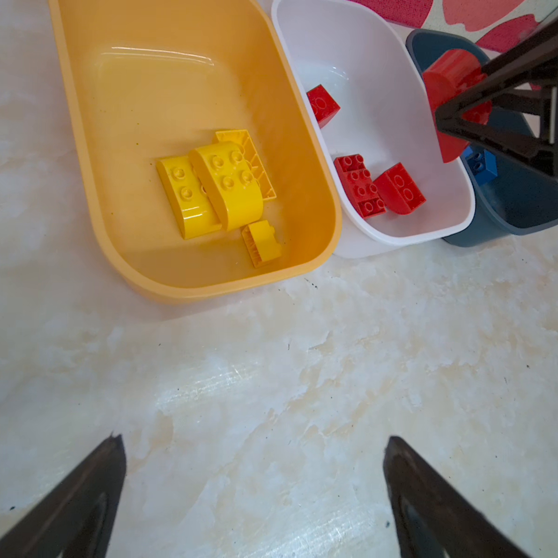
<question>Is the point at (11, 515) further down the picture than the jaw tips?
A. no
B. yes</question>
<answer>B.</answer>
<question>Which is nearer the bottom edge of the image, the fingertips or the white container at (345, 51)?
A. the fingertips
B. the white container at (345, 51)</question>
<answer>A.</answer>
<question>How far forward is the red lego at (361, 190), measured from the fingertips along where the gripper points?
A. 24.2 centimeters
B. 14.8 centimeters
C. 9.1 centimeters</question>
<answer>A.</answer>
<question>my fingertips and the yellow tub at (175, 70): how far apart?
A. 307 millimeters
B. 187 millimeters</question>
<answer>A.</answer>
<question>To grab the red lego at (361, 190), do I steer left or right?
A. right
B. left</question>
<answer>A.</answer>
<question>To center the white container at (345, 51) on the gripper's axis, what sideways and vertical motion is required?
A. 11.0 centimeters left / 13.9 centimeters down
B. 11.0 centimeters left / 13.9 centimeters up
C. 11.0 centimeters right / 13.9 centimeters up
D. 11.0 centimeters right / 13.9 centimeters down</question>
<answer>C.</answer>
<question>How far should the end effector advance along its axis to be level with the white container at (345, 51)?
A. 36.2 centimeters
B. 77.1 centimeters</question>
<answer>A.</answer>
